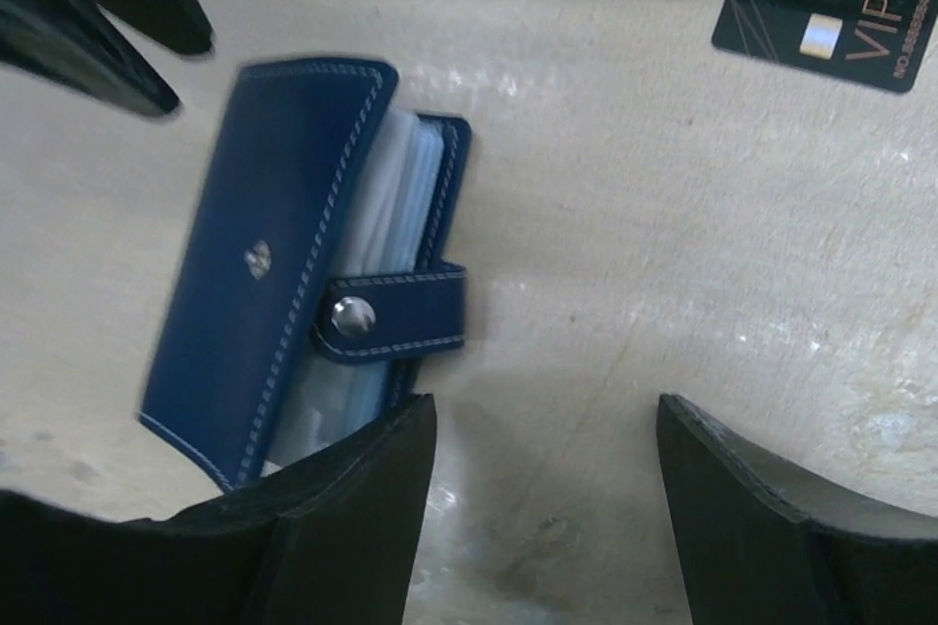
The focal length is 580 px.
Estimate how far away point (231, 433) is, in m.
0.13
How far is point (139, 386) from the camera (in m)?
0.18
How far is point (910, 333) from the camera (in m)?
0.14
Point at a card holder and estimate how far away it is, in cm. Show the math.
Location: (273, 321)
Opposite edges: (281, 443), (390, 67)
Size in the image = √((390 - 281)² + (443 - 67)²) = 391 px
Real size ≈ 9.2 cm
Distance from the camera = focal length × real size / size in the image = 580 × 9.2 / 391 = 13.6 cm
